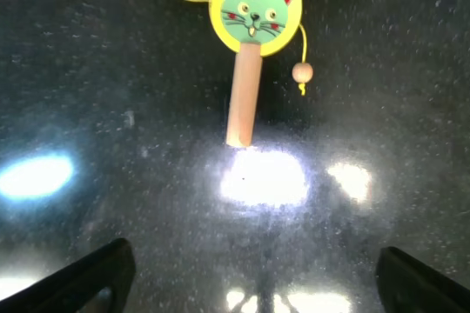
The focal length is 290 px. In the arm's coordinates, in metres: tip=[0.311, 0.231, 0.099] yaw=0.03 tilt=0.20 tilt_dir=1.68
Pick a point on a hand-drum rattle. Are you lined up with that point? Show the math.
Hand-drum rattle: at (241, 96)
Spot straight below the gripper: (263, 168)
Offset right in the image ≈ -0.013 m
Offset up in the image ≈ 0.045 m
Image right, in the arm's axes = (cos(yaw), sin(yaw)) = (cos(0.03), sin(0.03)) = (1.000, 0.030)
Image up, in the arm's axes = (-sin(yaw), cos(yaw)) = (-0.030, 1.000)
Move = offset right * image right + offset up * image up = -0.013 * (1.000, 0.030) + 0.045 * (-0.030, 1.000) = (-0.014, 0.045) m
Target = tip + move = (0.311, 0.231) + (-0.014, 0.045) = (0.297, 0.276) m
Distance to move = sqrt((-0.014)^2 + 0.045^2) = 0.047 m
Lined up (within 0.02 m)? 0.047 >= 0.02, so no
